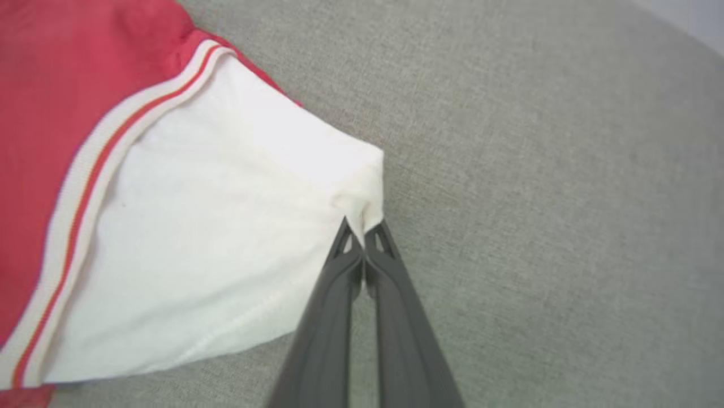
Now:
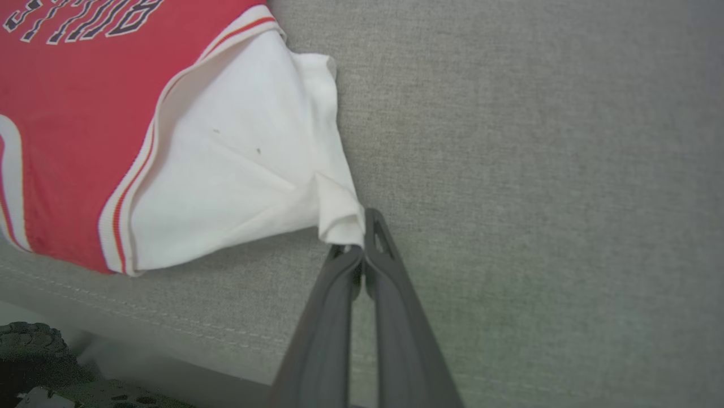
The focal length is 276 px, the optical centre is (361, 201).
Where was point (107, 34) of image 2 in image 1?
out of view
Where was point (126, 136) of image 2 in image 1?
out of view
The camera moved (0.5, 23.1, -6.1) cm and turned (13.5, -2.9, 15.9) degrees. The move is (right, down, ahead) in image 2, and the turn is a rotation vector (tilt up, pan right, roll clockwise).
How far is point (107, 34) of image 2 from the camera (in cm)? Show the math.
Match in image 1: out of view, so can't triangulate
Estimated depth ~ 17.7 cm
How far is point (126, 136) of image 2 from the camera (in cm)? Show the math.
Match in image 1: out of view, so can't triangulate
Estimated depth ~ 15.6 cm
